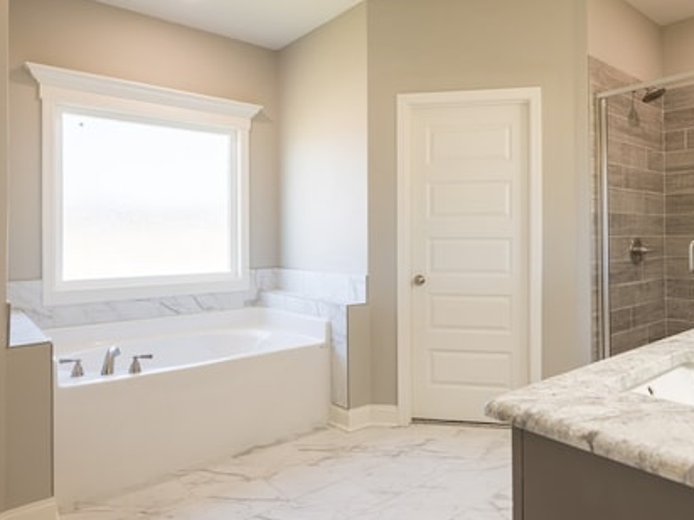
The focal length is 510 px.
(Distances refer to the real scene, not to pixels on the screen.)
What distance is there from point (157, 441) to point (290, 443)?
0.71 m

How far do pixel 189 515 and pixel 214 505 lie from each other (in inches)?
4.3

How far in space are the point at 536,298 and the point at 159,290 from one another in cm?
248

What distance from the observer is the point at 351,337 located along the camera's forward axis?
3203 mm

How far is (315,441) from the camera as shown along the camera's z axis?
3037 millimetres

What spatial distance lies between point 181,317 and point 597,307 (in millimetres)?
2731

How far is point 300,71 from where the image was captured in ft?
12.7

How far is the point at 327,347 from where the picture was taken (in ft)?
10.9

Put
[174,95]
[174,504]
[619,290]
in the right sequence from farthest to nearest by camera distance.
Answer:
[174,95] > [619,290] > [174,504]

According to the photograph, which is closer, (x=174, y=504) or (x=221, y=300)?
(x=174, y=504)

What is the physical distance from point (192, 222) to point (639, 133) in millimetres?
3100

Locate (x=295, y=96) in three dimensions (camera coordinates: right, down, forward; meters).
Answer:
(-0.37, -1.24, 3.94)

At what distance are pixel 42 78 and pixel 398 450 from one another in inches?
116

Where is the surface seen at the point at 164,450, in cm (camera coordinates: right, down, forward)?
(-86, 91, 268)

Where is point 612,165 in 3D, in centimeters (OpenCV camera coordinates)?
(158, -56, 286)

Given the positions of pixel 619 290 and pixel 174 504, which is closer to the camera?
pixel 174 504

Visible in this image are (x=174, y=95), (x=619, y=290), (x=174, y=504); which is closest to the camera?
(x=174, y=504)

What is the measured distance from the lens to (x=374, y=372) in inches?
128

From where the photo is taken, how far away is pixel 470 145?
9.98 feet

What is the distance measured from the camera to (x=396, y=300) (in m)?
3.18

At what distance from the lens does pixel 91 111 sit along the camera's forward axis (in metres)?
3.44

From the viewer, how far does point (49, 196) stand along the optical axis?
3309 mm

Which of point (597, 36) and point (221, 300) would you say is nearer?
point (597, 36)
